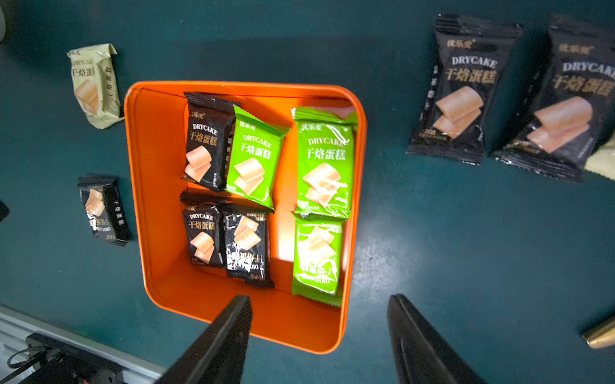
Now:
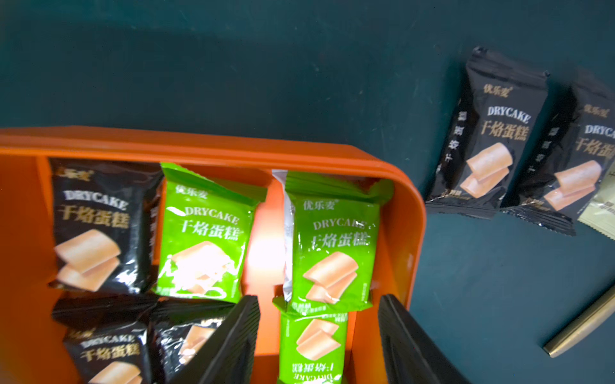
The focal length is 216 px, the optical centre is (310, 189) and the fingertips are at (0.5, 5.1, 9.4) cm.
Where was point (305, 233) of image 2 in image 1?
[303, 146]
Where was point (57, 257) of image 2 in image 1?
[186, 160]
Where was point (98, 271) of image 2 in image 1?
[201, 169]
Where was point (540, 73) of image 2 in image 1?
[513, 25]
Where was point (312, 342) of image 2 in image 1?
[315, 246]
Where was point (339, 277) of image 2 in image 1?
[327, 184]
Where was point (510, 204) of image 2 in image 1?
[497, 149]
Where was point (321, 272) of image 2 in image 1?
[314, 178]
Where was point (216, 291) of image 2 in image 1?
[257, 194]
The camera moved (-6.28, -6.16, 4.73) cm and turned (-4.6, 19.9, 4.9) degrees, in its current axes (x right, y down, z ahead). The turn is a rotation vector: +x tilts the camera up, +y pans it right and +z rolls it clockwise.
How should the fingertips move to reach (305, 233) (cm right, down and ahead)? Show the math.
In image 1: (303, 146)
Lens distortion: small
With the camera's turn undone = (303, 146) rotated by (4.6, -19.9, -4.9) degrees = (218, 128)
Disparity in y = 128 - 233 = -105 px
Pixels from centre = 128 - 189 = -61 px
Depth = (focal length * move down - pixels from centre * move ahead) / disparity = (216 * (-6.16) - (-61) * 4.73) / (-105) = (-1330.56 - (-288.53)) / (-105) = -1042.03 / (-105) = 9.9 cm
Right of the camera = (x - centre x) * depth / focal length = (305 - 310) * 9.9 / 216 = -0.2 cm
Down from the camera = (y - centre y) * depth / focal length = (233 - 189) * 9.9 / 216 = 2.0 cm
From the fingertips = (right, down, depth) - fingertips = (-0.2, 2.0, 9.9) - (0.5, 5.1, 9.4) = (-0.7, -3.1, 0.5) cm
Is that point where the fingertips would close? no
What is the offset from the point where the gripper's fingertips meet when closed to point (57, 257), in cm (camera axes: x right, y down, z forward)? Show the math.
In image 1: (186, 160)
Lens distortion: small
With the camera's turn undone = (186, 160) rotated by (4.6, -19.9, -4.9) degrees = (47, 147)
Disparity in y = 147 - 257 = -110 px
Pixels from centre = 147 - 189 = -42 px
Depth = (focal length * move down - pixels from centre * move ahead) / disparity = (216 * (-6.16) - (-42) * 4.73) / (-110) = (-1330.56 - (-198.66)) / (-110) = -1131.9 / (-110) = 10.3 cm
Right of the camera = (x - centre x) * depth / focal length = (57 - 310) * 10.3 / 216 = -12.1 cm
Down from the camera = (y - centre y) * depth / focal length = (257 - 189) * 10.3 / 216 = 3.2 cm
From the fingertips = (right, down, depth) - fingertips = (-12.1, 3.2, 10.3) - (0.5, 5.1, 9.4) = (-12.6, -1.9, 0.9) cm
Is that point where the fingertips would close? no
